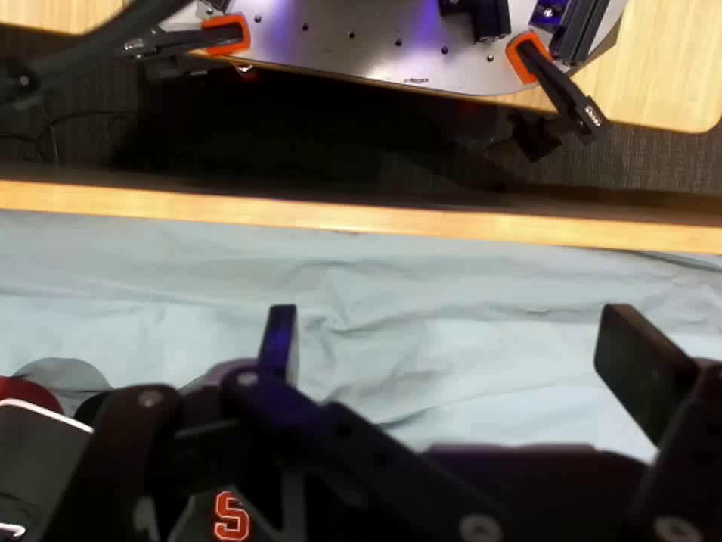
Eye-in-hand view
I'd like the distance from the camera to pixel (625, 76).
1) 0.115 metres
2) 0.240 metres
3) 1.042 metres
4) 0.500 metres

4)

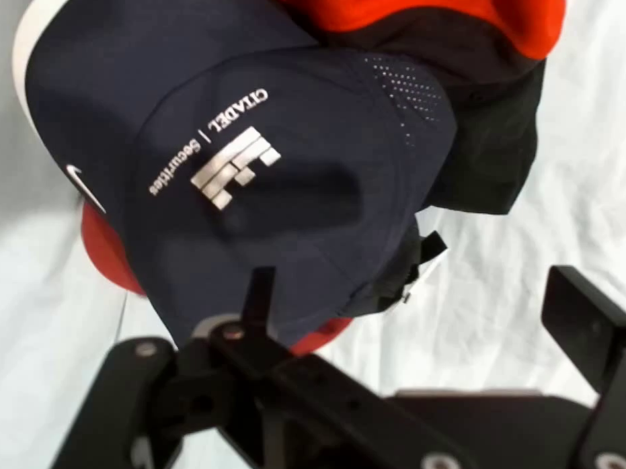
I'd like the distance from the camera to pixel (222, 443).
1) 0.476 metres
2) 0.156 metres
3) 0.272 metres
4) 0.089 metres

1)

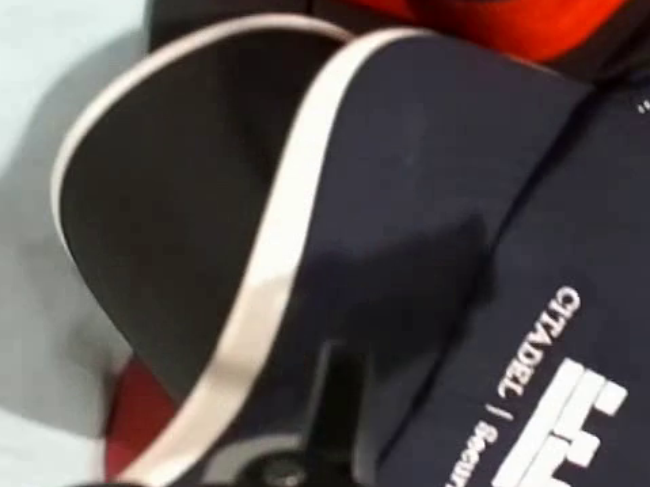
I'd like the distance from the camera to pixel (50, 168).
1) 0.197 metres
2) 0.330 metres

2)

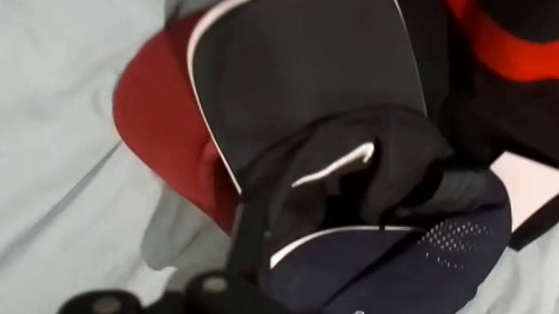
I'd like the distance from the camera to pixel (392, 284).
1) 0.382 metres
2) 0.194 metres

1)

